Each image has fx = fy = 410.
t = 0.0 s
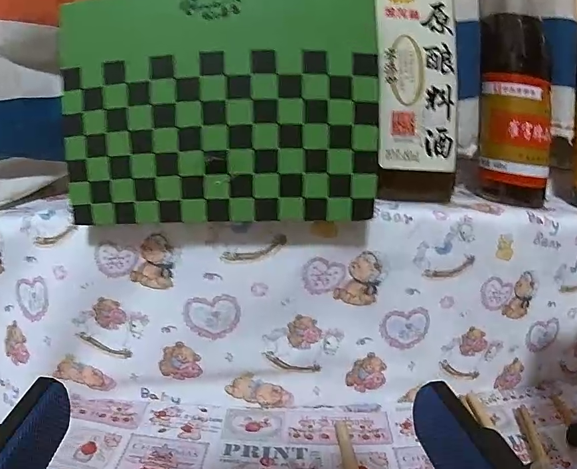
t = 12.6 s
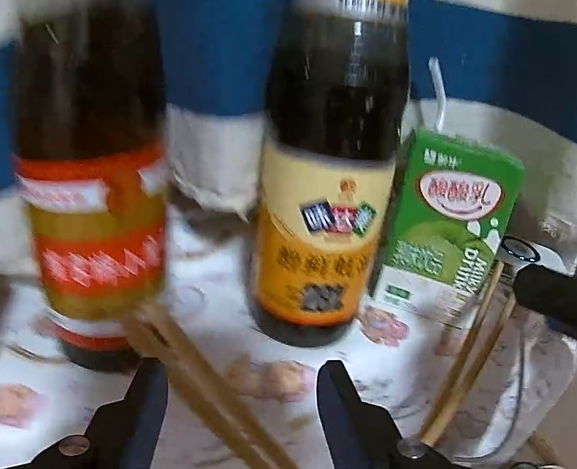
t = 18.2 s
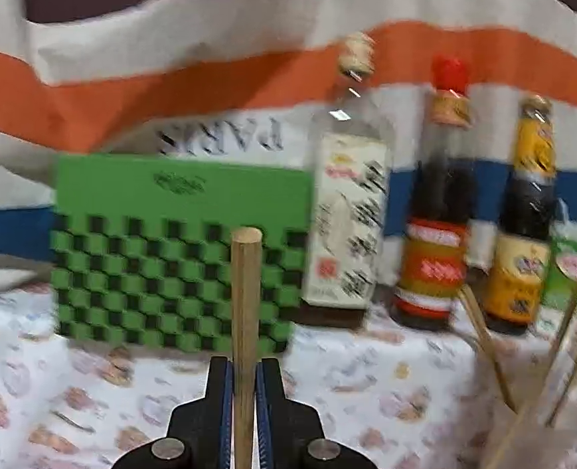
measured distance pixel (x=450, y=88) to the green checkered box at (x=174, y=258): 28.6 centimeters
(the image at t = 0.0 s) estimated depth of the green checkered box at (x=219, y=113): 20.4 centimeters
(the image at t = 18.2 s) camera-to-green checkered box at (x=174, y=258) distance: 26.2 centimeters
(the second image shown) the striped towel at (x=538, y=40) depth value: 19.2 centimeters
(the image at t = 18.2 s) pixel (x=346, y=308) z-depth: 34.8 centimeters
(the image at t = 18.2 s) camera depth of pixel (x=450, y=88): 34.4 centimeters
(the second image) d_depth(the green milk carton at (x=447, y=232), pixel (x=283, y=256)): 3.6 centimeters
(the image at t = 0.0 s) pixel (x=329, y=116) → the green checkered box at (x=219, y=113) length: 5.7 centimeters
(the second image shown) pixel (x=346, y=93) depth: 14.9 centimeters
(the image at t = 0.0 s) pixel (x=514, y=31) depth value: 25.6 centimeters
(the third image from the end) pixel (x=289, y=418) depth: 26.7 centimeters
